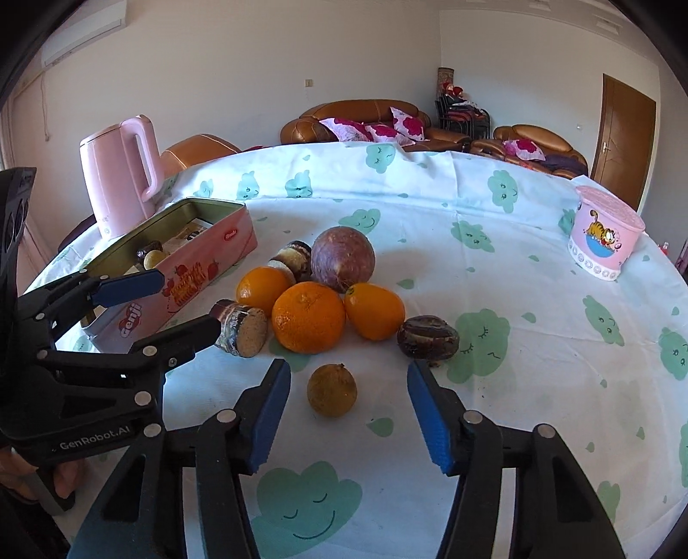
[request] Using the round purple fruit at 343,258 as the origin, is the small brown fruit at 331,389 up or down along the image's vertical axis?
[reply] down
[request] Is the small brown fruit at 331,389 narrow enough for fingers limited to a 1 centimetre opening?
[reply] no
